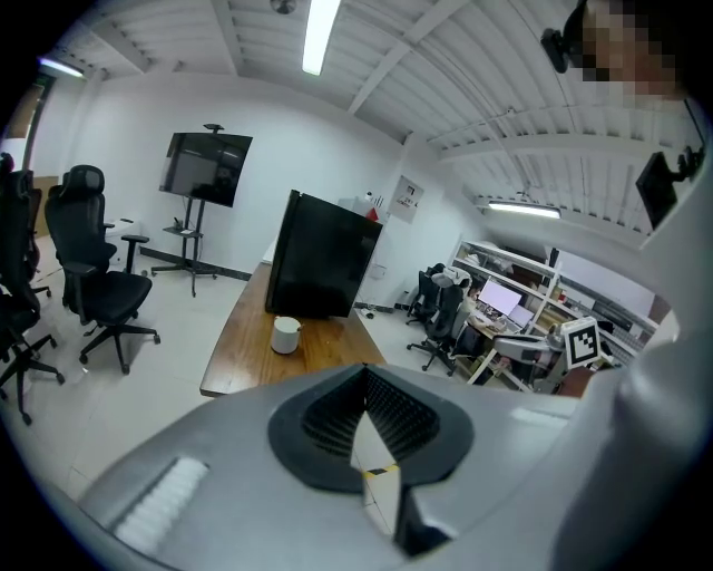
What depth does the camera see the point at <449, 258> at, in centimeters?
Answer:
Roughly 331 cm
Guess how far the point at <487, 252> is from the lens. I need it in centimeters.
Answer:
Roughly 319 cm
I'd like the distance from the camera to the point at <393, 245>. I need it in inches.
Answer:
Roughly 99 in
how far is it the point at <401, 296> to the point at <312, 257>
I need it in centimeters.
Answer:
Roughly 259 cm
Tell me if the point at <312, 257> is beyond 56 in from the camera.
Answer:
Nope
